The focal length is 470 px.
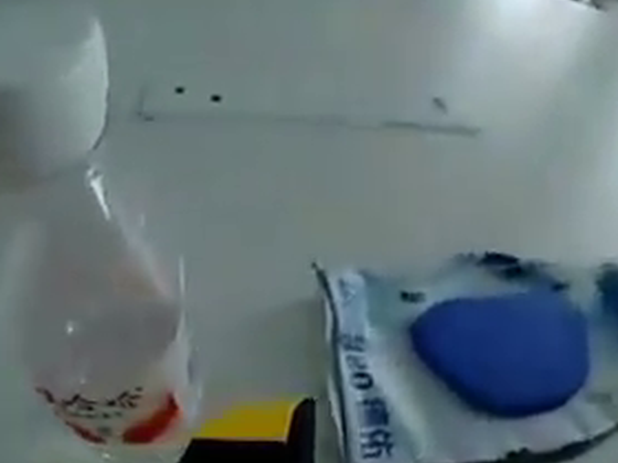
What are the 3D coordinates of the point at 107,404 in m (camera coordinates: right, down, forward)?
(-0.055, 0.043, 0.108)

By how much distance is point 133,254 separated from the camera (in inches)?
3.96

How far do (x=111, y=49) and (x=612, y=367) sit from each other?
0.477 meters

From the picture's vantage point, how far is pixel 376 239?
0.288m

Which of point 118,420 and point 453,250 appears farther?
point 453,250

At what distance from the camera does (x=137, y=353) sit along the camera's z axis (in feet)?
0.339

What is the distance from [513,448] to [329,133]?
253 mm

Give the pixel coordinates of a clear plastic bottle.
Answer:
[91, 311]

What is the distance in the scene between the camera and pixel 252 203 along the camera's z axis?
0.964ft

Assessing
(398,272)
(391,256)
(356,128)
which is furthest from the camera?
(356,128)

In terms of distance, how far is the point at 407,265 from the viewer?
275mm

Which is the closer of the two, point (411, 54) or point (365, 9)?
point (411, 54)

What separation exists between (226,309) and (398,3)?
0.513 m

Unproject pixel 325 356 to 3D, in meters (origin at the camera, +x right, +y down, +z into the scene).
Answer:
(0.006, 0.062, 0.230)

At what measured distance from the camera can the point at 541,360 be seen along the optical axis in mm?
224

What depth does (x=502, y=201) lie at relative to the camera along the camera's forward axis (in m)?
0.328

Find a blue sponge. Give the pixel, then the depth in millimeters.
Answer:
(488,351), 226 millimeters

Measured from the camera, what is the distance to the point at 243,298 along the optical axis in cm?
24.8

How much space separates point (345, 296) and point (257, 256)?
0.062 metres
